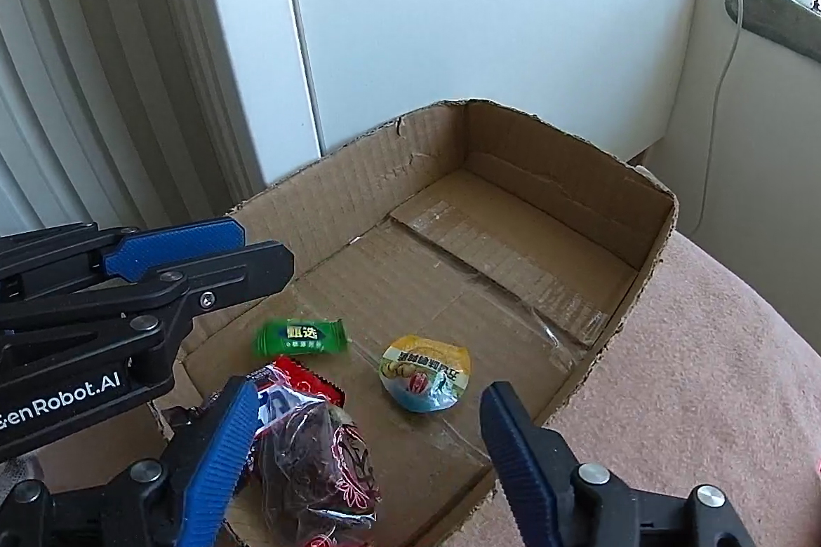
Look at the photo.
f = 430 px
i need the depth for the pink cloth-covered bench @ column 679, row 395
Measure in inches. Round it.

Estimated at 7 inches.

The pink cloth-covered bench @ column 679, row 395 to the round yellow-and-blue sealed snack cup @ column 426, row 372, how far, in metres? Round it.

I'd say 0.14 metres.

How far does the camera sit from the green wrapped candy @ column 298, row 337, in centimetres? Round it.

The green wrapped candy @ column 298, row 337 sits about 21 centimetres away.

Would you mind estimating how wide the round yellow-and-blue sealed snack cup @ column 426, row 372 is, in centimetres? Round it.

Something like 4 centimetres.

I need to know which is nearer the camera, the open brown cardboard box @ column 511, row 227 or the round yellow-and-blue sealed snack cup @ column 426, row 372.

The round yellow-and-blue sealed snack cup is in front.

